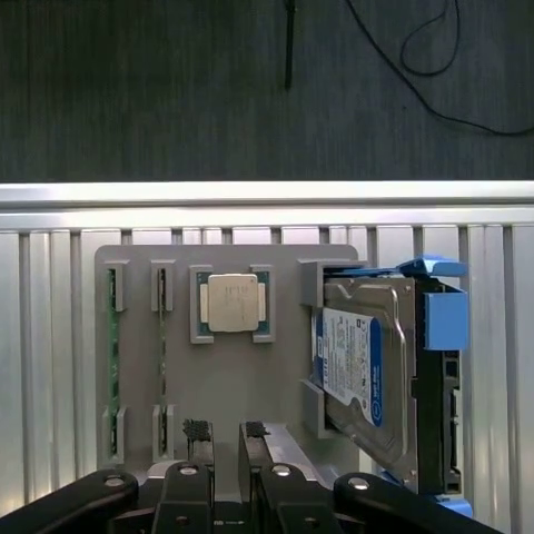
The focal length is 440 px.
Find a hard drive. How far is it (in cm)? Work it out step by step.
Position in the image: (391, 383)
Endpoints: (386, 470), (392, 278)
Apparent span = sqrt((392 - 386)^2 + (470 - 278)^2) = 192 px
Real span ≈ 10.0 cm
Depth = focal length * real span / apparent span = 440 * 10.0 / 192 = 22.9 cm
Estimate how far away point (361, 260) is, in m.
0.326
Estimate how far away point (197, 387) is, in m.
0.339
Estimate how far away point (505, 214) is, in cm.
36.8
